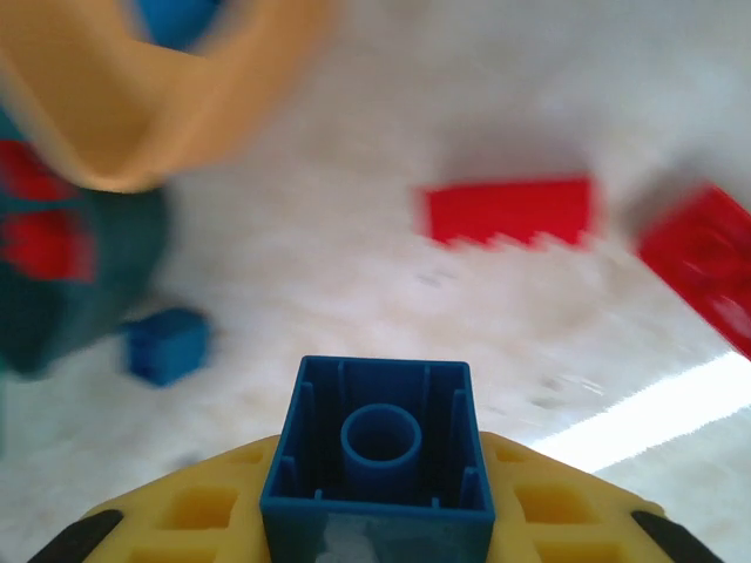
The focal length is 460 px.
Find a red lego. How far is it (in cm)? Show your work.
Position in the image: (520, 210)
Edges: (427, 212), (591, 212)
Apparent span = 591 - 427 = 164 px
Physical span: about 5.8 cm
Depth = focal length * physical span / apparent span = 460 * 5.8 / 164 = 16.3 cm
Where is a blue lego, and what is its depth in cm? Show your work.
Position in the image: (377, 472)
Edges: (272, 459), (482, 459)
Apparent span = 482 - 272 = 210 px
Physical span: about 3.1 cm
Depth = focal length * physical span / apparent span = 460 * 3.1 / 210 = 6.8 cm
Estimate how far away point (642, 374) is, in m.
0.189
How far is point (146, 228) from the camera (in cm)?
24.9
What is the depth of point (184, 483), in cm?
7.0
